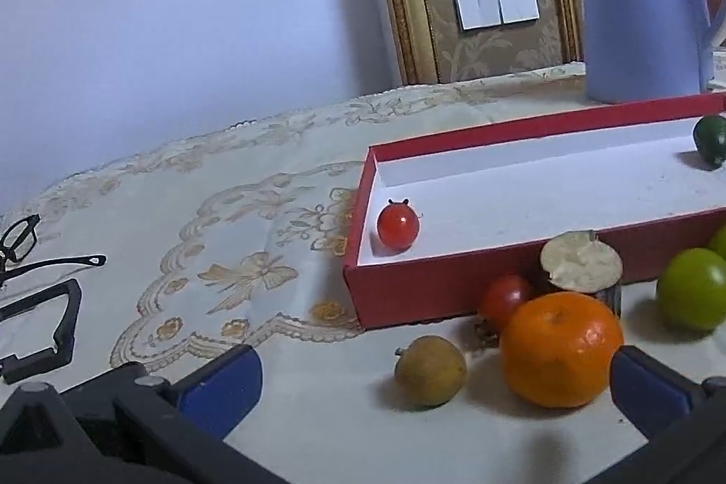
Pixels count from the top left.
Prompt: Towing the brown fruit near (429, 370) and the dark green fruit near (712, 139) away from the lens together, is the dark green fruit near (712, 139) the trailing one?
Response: no

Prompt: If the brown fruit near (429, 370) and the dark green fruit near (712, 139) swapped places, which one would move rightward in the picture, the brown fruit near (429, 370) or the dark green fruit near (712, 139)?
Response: the brown fruit

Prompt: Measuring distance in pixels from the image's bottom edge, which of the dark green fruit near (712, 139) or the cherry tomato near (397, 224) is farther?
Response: the dark green fruit

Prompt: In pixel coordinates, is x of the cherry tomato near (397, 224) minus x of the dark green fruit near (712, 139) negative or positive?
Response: negative

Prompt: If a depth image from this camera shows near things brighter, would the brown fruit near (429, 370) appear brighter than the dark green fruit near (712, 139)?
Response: yes

